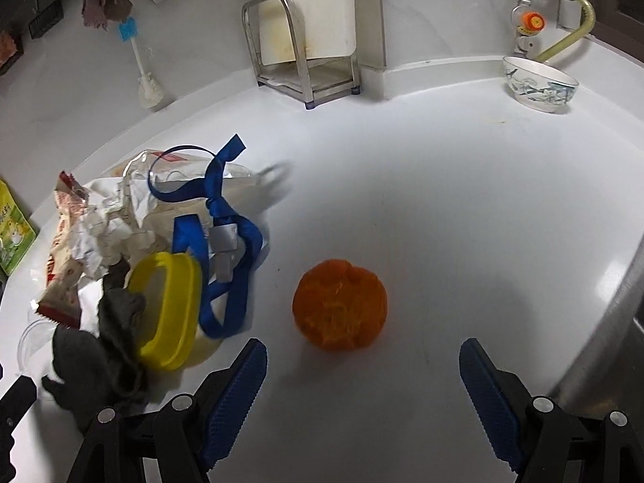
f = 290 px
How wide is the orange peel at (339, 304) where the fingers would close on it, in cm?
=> 4.4 cm
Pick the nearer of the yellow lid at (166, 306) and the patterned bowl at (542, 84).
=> the yellow lid
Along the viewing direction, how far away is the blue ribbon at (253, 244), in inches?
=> 7.1 in
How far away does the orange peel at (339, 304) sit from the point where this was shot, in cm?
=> 12.9 cm
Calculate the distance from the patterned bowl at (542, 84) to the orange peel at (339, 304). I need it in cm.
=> 37.8 cm
